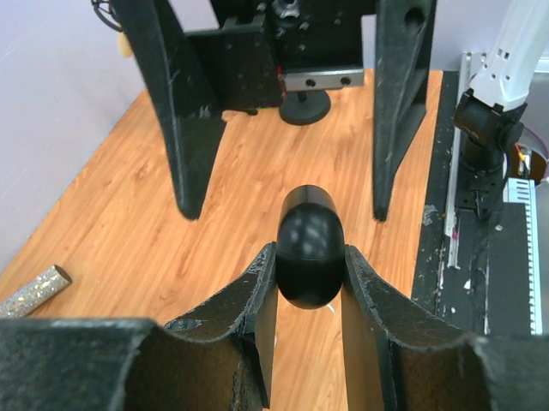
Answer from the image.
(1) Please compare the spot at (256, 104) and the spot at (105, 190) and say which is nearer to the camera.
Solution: spot at (256, 104)
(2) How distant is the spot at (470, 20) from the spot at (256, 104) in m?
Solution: 0.713
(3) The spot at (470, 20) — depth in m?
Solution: 0.710
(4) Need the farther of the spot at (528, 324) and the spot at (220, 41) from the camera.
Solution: spot at (528, 324)
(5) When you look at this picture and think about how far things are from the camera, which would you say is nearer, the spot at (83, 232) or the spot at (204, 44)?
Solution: spot at (204, 44)
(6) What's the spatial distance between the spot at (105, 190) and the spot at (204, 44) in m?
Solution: 0.660
